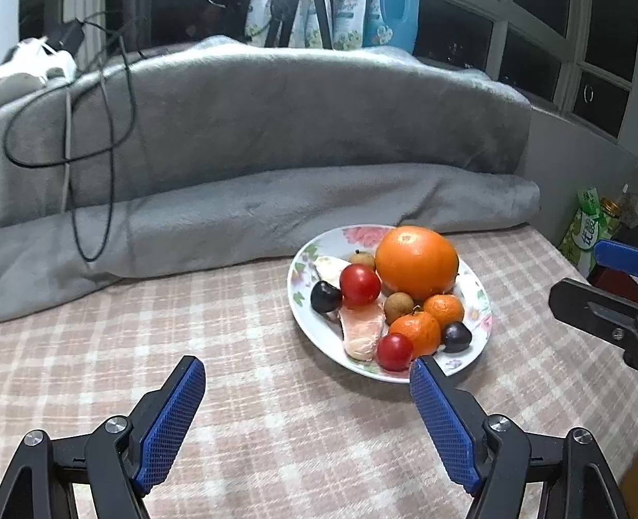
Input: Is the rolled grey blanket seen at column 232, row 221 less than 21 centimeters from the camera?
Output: no
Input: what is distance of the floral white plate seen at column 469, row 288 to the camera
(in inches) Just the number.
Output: 10.9
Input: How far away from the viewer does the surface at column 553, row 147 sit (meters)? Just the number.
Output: 0.448
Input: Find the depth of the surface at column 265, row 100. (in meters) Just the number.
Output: 0.275
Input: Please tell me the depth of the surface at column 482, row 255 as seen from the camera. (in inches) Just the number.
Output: 14.5
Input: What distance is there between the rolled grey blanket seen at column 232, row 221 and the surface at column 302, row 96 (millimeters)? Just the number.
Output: 142
